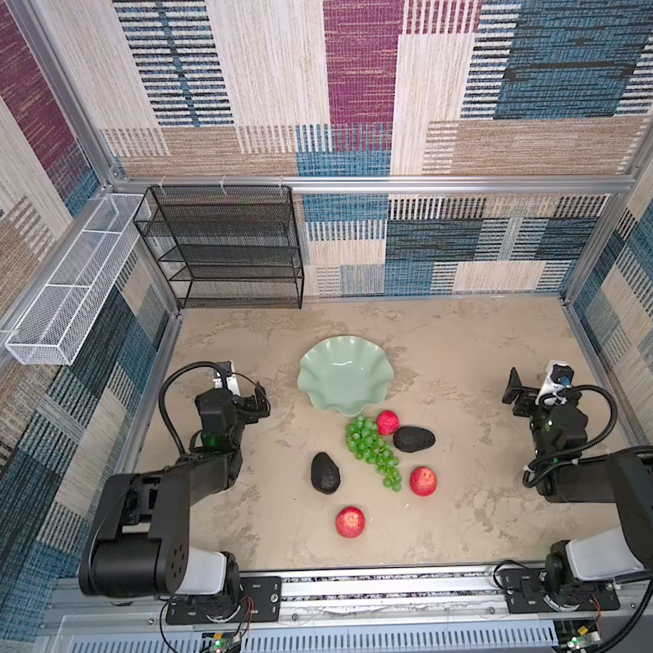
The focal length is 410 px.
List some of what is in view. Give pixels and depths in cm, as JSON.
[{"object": "black wire mesh shelf", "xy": [216, 246], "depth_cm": 112.6}, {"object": "white wire mesh basket", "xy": [51, 332], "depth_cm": 71.2}]
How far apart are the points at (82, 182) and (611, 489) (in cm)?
110.2
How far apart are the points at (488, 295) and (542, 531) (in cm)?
68.4
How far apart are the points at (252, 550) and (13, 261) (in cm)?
66.9
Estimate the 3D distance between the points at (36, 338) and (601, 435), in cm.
94.5
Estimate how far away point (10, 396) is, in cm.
68.2
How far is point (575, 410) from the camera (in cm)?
71.2
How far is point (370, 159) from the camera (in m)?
0.94
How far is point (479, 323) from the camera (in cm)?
119.1
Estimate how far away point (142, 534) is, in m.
0.45
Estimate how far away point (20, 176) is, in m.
0.71
